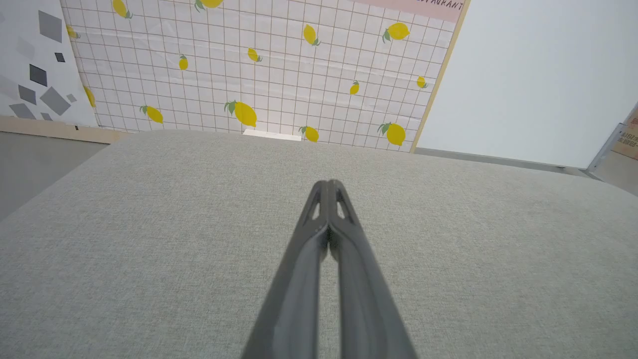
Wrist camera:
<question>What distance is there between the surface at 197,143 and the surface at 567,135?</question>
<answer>The distance from the surface at 197,143 to the surface at 567,135 is 1.671m.</answer>
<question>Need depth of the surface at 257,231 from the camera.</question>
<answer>In this image, the depth of the surface at 257,231 is roughly 0.255m.</answer>
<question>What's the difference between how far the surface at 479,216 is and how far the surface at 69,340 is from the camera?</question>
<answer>Behind the surface at 69,340, at a greater camera distance, sits the surface at 479,216, by 0.167m.</answer>
